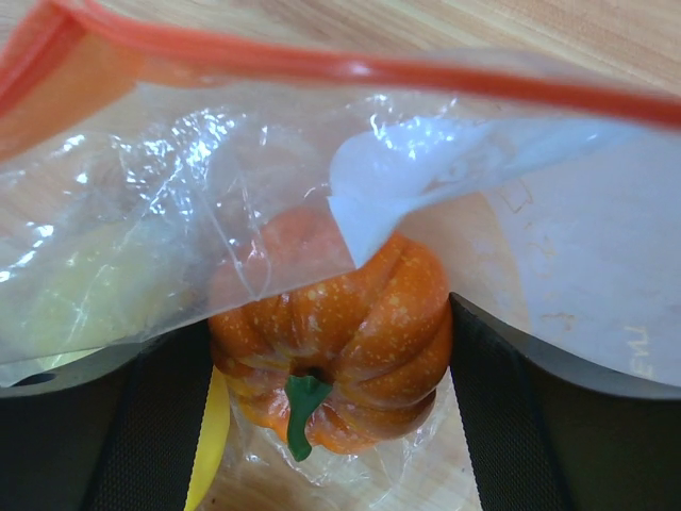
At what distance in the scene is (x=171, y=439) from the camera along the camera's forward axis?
10.5 centimetres

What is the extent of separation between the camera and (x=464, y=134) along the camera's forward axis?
167mm

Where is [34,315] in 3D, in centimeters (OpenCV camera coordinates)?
(-14.1, 2.9, 19.0)

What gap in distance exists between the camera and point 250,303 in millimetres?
120

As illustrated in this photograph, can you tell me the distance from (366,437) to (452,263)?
77 millimetres

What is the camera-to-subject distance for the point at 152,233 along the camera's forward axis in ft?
0.602

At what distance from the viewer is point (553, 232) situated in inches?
6.47

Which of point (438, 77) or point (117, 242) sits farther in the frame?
point (117, 242)

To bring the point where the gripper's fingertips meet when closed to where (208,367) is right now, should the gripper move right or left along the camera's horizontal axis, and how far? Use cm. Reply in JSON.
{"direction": "left", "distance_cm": 4.0}

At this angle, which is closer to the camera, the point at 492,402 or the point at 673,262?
the point at 492,402

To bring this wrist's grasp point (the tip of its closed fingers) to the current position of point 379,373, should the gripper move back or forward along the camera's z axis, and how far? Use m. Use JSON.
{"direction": "back", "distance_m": 0.034}

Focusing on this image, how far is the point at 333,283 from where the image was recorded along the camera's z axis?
113 mm

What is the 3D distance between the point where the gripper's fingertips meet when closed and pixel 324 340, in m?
0.037

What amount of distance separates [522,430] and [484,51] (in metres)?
0.139

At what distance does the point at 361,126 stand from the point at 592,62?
3.62 inches

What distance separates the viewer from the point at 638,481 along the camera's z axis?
0.192 feet

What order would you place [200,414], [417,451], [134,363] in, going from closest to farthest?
[134,363]
[200,414]
[417,451]

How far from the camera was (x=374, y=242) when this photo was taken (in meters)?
0.121

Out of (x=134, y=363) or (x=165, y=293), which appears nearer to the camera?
(x=134, y=363)

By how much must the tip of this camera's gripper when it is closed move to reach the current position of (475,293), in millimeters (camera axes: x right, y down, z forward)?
(58, -4, 20)

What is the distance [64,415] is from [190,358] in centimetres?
5.5

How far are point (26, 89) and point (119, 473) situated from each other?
177 millimetres

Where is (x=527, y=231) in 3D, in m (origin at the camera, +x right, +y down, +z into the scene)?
(0.077, -0.009, 0.165)

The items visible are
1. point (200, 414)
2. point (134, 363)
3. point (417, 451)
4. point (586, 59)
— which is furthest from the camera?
point (417, 451)

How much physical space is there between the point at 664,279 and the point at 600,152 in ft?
0.186

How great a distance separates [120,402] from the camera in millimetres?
80

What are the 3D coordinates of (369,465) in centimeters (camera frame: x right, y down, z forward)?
(1.5, 9.3, 18.0)
